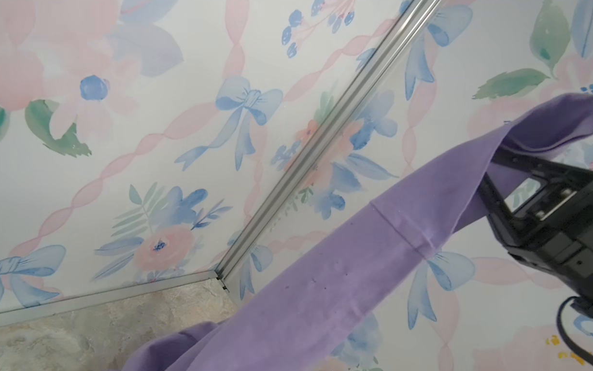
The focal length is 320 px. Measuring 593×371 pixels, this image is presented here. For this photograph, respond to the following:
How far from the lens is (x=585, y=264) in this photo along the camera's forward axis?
254mm

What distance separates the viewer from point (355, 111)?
2.340ft

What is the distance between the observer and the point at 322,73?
611mm

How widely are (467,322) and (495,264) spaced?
101 mm

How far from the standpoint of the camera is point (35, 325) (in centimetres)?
38.1

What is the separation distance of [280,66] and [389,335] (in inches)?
19.83

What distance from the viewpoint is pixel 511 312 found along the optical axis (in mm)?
579

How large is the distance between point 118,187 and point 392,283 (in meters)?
0.364

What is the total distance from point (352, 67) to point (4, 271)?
25.54 inches

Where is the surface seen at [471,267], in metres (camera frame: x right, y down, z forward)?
(0.283, 0.132, 0.608)

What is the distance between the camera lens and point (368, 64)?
0.686m

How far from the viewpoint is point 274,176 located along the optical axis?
721 millimetres

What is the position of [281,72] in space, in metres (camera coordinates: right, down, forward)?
(-0.029, -0.162, 0.527)

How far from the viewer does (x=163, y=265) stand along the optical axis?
62.3cm

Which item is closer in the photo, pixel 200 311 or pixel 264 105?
pixel 264 105

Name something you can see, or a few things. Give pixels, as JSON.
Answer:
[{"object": "cloth", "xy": [272, 325]}]

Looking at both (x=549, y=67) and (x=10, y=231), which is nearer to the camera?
(x=10, y=231)

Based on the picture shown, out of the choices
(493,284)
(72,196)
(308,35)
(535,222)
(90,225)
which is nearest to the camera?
(535,222)
